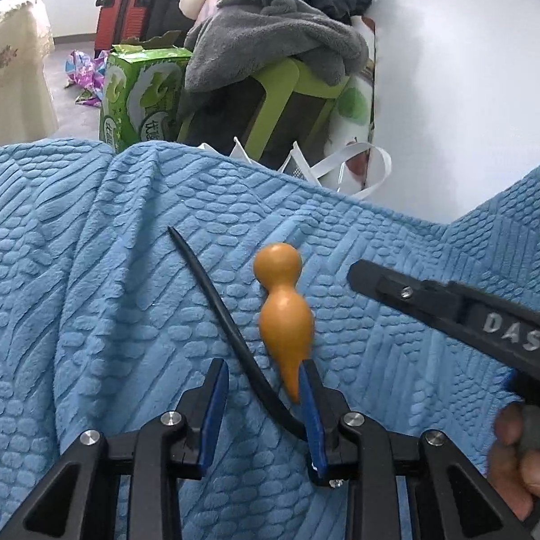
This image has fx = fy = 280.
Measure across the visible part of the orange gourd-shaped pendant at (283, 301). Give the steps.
True span ~ 8.7 cm
Endpoints: (278, 243), (293, 402)
Apparent span = sqrt((293 - 278)**2 + (402 - 243)**2) = 160 px
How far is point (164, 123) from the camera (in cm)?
59.4
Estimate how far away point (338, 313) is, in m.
0.18
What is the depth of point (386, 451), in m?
0.06
